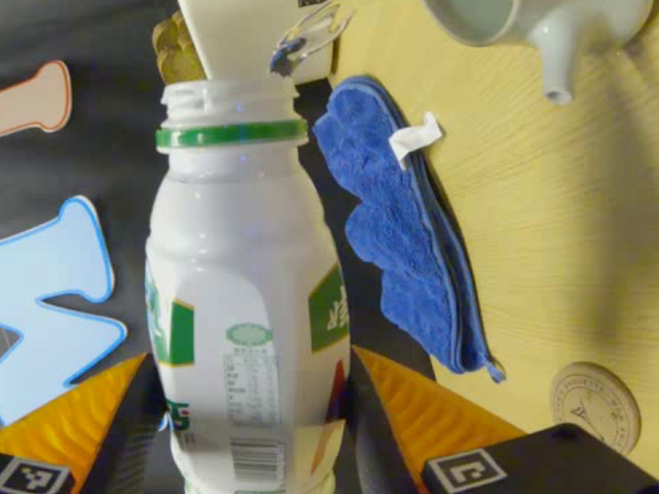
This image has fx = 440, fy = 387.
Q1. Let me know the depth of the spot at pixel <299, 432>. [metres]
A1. 0.113 metres

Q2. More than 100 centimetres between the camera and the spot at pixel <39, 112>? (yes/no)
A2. No

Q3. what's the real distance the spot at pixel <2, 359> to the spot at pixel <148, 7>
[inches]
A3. 27.1 inches

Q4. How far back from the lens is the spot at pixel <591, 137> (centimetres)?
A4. 18.6 centimetres

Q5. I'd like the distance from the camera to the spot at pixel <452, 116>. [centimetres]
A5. 31.1 centimetres

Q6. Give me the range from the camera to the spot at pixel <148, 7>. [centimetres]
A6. 53.8 centimetres

